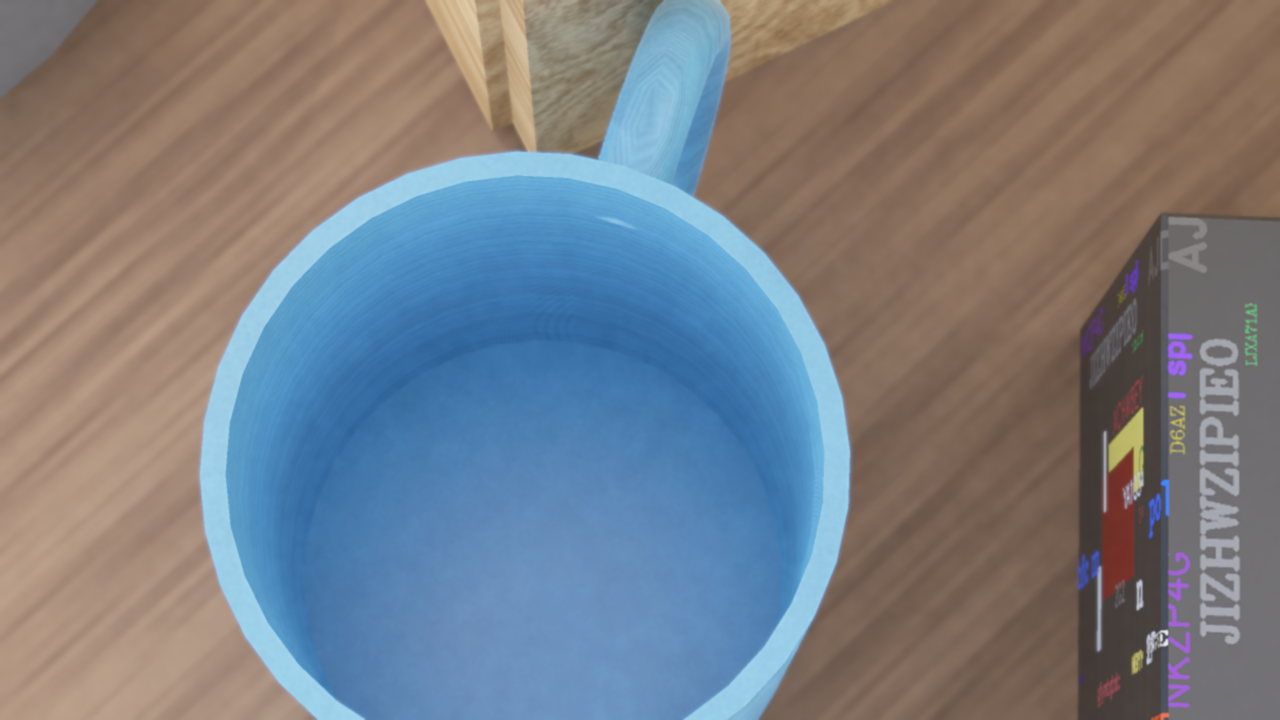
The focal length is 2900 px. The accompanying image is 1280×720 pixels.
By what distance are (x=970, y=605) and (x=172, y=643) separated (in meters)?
0.119

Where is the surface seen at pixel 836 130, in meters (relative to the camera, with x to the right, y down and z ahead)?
(0.030, -0.035, 0.449)

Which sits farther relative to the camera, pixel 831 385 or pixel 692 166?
pixel 692 166

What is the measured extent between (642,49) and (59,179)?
11.9cm

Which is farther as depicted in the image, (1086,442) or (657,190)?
(1086,442)

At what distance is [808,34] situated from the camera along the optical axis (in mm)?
447

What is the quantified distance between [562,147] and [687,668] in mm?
81

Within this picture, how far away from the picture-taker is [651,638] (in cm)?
42.7

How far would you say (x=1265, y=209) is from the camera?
17.58 inches

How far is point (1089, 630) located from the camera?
421mm

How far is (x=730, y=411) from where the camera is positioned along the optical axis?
0.423 metres

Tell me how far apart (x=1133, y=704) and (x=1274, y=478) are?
3.7 centimetres

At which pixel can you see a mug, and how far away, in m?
[533,435], 0.434 m

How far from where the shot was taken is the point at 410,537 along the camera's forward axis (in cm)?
43.0

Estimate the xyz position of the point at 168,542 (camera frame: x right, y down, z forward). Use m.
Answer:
(-0.070, 0.027, 0.434)

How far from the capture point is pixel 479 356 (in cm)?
43.6

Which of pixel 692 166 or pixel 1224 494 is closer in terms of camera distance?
pixel 1224 494

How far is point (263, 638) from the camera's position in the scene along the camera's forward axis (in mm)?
337
